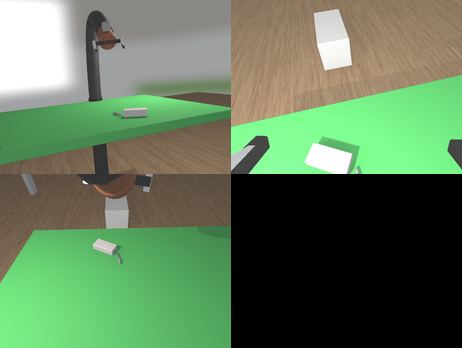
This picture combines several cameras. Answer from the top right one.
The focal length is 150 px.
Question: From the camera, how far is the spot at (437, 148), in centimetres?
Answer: About 31.5 centimetres from the camera.

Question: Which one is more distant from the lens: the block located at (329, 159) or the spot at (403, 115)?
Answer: My answer is the spot at (403, 115).

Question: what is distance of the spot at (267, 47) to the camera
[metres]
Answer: 1.825 metres from the camera.

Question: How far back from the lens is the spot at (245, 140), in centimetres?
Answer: About 38.0 centimetres.

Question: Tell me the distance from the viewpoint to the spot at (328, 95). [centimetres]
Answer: Approximately 127.6 centimetres.

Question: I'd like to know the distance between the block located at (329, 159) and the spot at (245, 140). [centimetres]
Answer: roughly 22.2 centimetres

